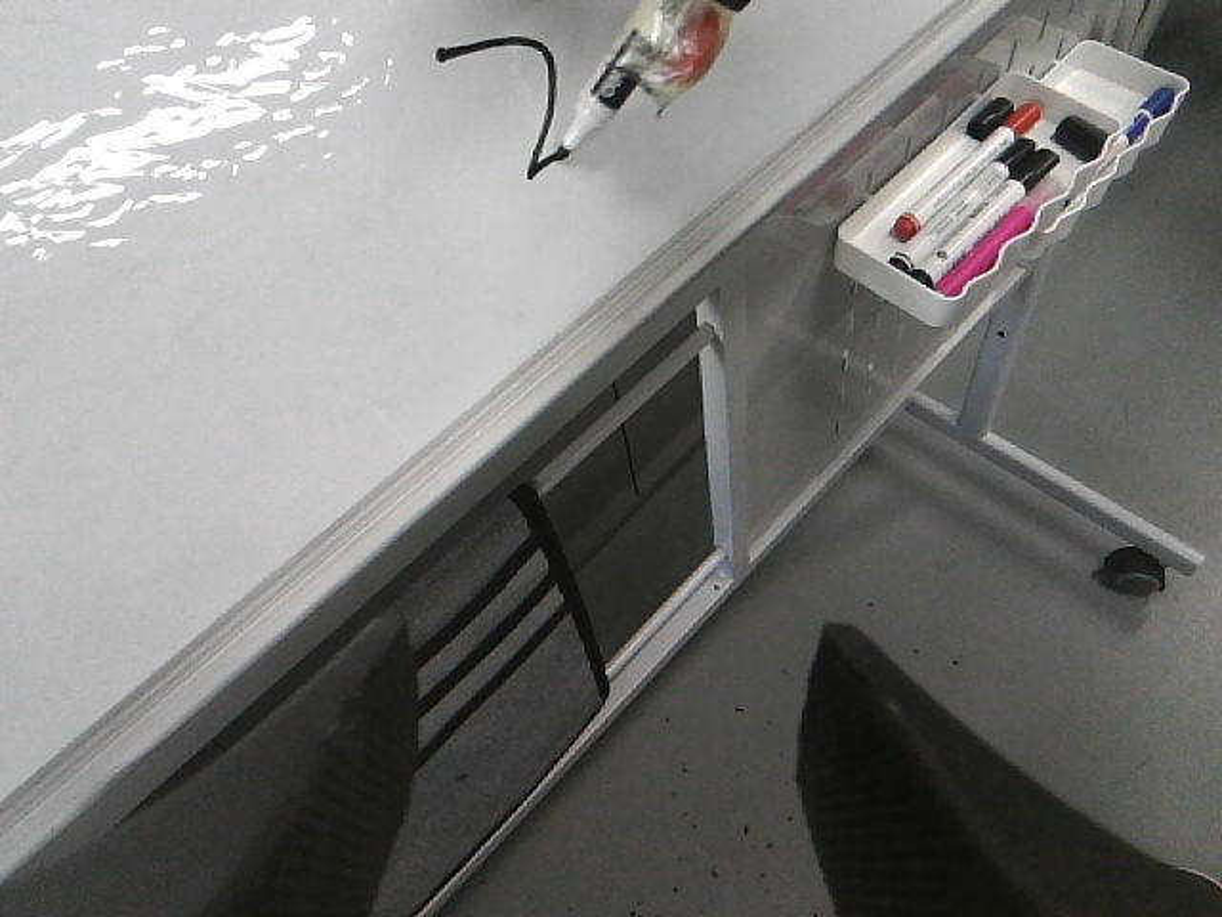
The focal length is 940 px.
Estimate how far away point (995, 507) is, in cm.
121.4
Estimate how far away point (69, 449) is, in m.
0.276
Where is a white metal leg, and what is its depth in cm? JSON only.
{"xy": [1041, 480], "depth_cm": 115.7}
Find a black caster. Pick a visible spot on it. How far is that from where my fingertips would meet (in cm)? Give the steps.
Where the fingertips would meet: at (609, 688), depth ≈ 11.6 cm
Black caster: at (1137, 570), depth ≈ 110.7 cm
Ahead = object depth - fingertip depth = 110.7 - 11.6 = 99.1 cm
Right of the fingertips ≈ 61.1 cm
Down from the fingertips ≈ 14.2 cm
Straight-line distance = √(ahead² + right² + down²) = √(99.1² + 61.1² + 14.2²) = 117.3 cm
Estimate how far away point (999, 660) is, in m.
1.103
